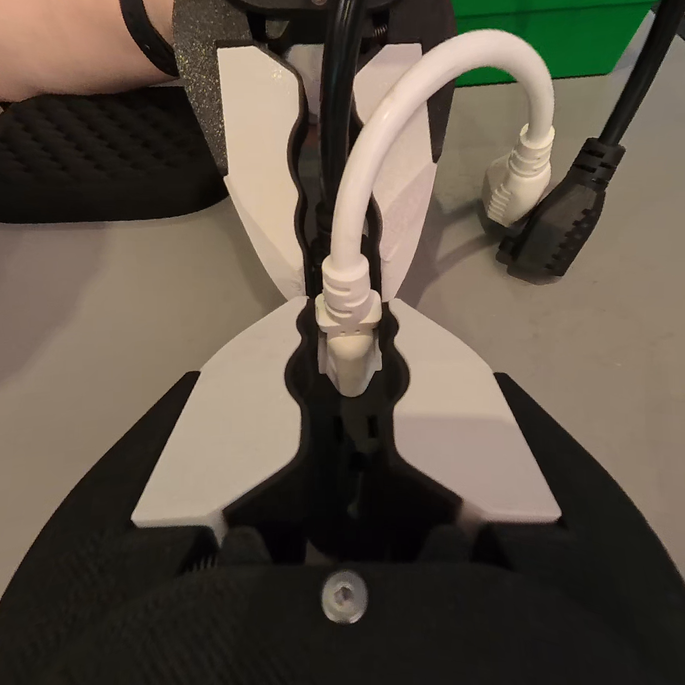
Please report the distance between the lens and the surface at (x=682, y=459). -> 16.2 cm.
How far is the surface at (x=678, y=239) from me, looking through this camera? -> 21.9 cm.
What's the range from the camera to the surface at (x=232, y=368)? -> 9.6 cm.
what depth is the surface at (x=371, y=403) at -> 17.9 cm.
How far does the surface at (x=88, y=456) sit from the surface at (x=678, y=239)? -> 31.9 cm.
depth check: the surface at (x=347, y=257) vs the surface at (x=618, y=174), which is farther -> The surface at (x=618, y=174).
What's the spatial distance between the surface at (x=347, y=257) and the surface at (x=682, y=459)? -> 16.2 cm.
